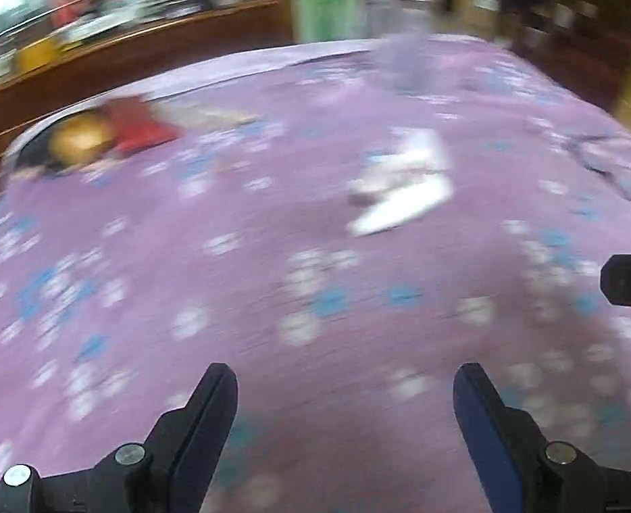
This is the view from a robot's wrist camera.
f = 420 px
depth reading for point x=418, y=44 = 52.2 cm.
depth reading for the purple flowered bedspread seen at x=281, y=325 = 29.3 cm.
